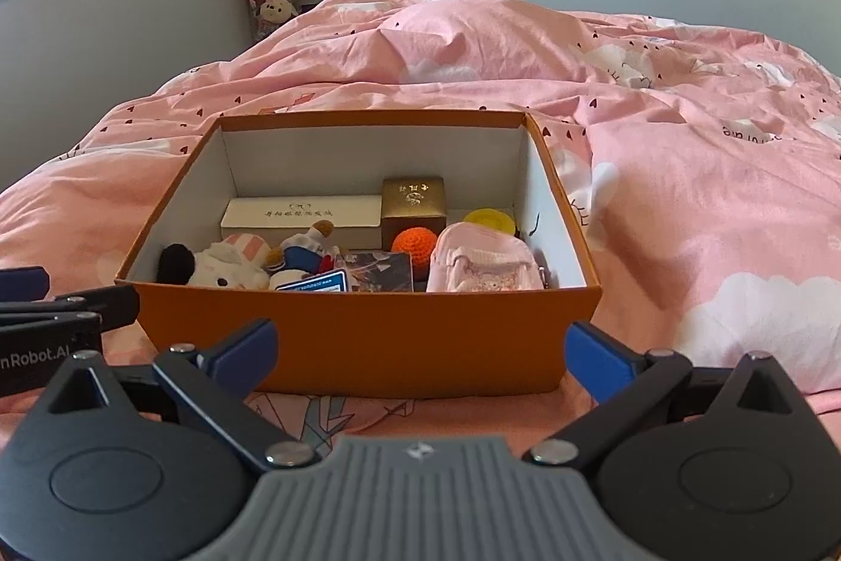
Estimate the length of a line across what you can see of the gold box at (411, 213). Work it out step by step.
True size: about 5.7 cm
Edge pixels: (381, 214), (446, 212)
Size in pixels = sqrt((446 - 381)^2 + (214 - 212)^2) = 65 px
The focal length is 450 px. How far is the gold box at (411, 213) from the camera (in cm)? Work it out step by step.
Depth = focal length * true size / size in pixels = 450 * 5.7 / 65 = 39.5 cm
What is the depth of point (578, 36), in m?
0.77
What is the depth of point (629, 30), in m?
0.99
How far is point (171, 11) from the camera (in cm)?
149.5
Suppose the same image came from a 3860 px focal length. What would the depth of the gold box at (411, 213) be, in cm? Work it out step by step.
Depth = focal length * true size / size in pixels = 3860 * 5.7 / 65 = 338.5 cm
